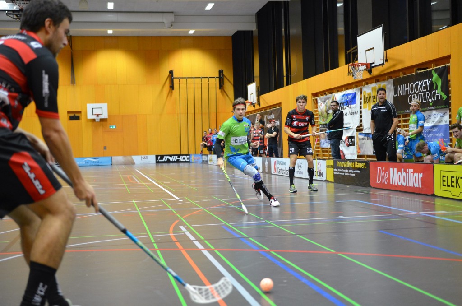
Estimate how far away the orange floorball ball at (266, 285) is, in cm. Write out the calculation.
Edge pixels: (266, 277), (266, 292)
Physical span ≈ 9.8 cm
Apparent span = 292 − 277 = 15 px
Focal length ≈ 450 px
Distance from the camera = focal length × physical span ÷ apparent span = 450 × 9.8 ÷ 15 = 294.0 cm
